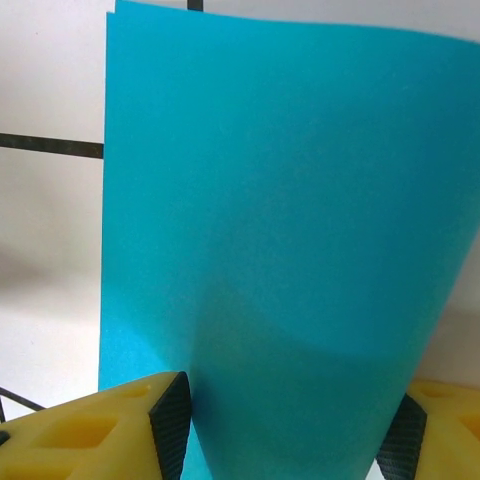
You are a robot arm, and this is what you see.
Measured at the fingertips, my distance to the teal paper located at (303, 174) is 5.1 cm.
